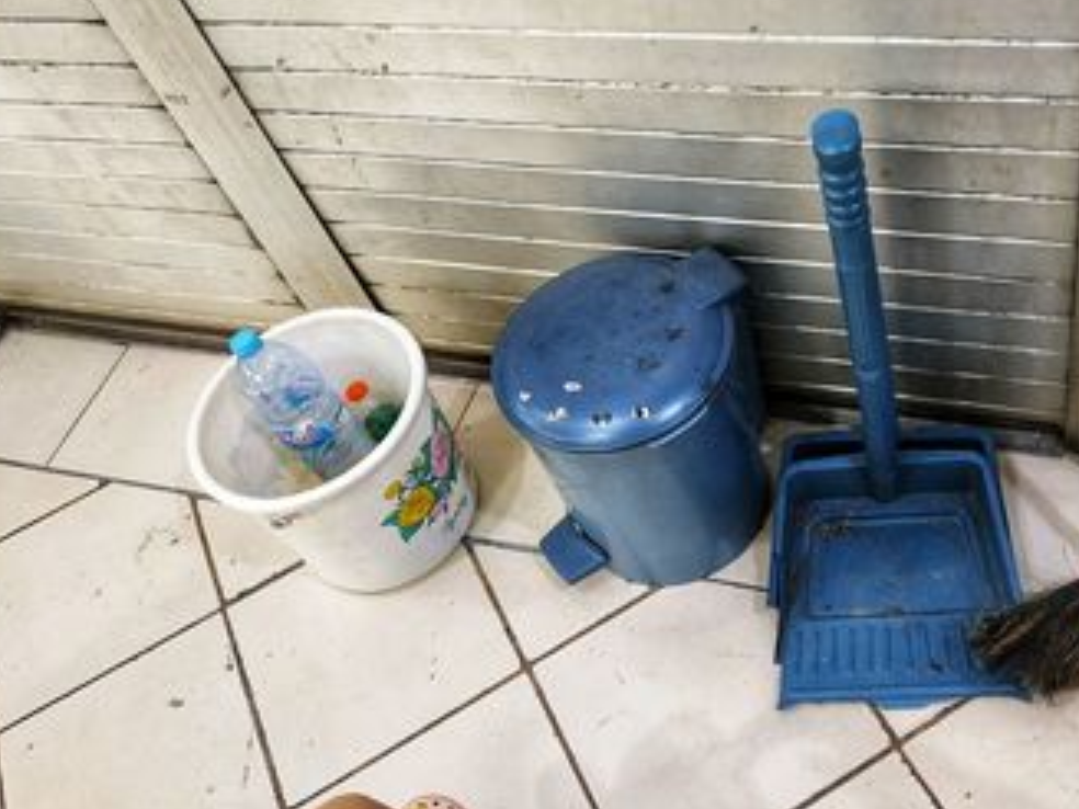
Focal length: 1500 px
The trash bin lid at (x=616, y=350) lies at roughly 130.2 centimetres from the camera.
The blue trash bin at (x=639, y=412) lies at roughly 126.0 centimetres from the camera.
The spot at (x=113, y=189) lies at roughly 162.4 centimetres from the camera.
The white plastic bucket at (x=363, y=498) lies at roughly 139.9 centimetres from the camera.
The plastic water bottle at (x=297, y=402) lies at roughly 145.6 centimetres from the camera.
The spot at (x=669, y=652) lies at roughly 142.4 centimetres from the camera.
